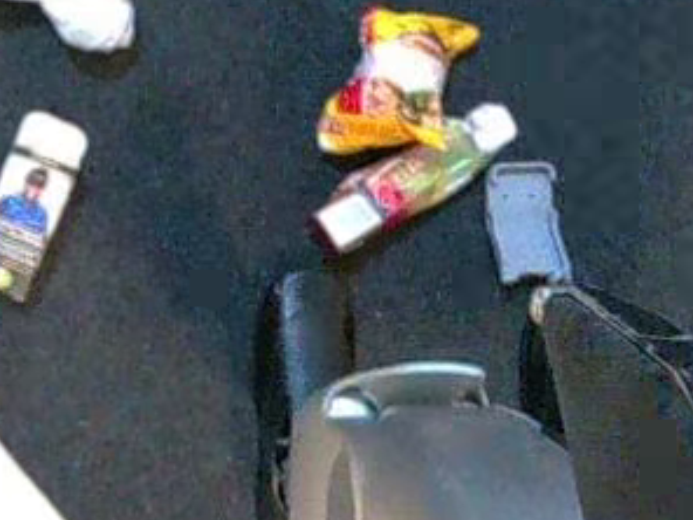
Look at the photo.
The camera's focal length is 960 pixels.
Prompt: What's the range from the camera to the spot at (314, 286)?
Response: 670 millimeters

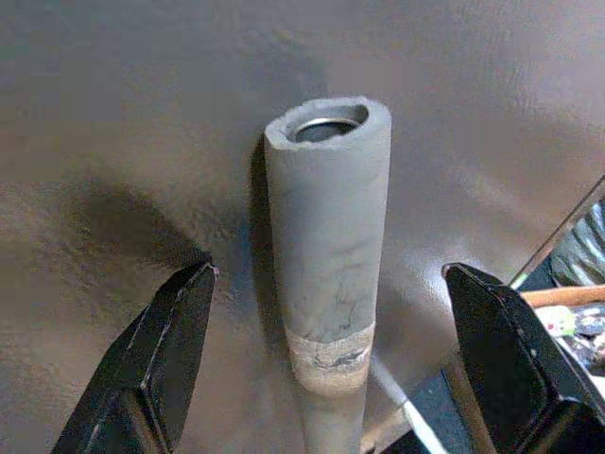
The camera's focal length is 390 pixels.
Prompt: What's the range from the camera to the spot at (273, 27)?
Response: 77 millimeters

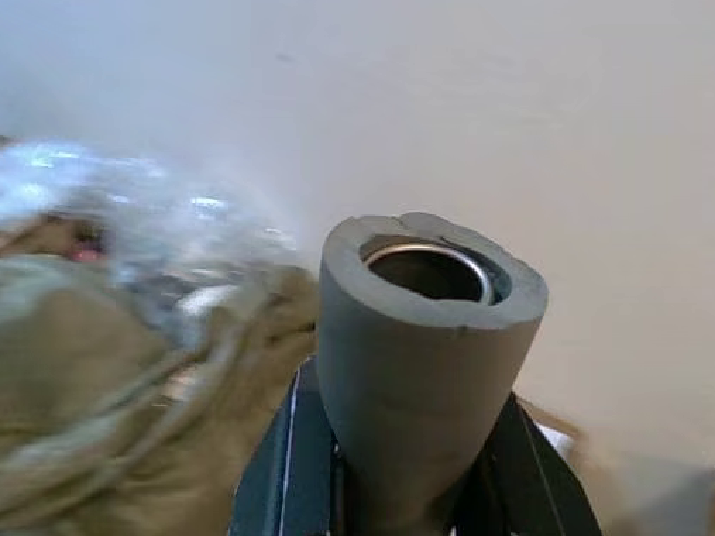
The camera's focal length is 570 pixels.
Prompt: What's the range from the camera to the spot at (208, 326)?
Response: 774 millimeters

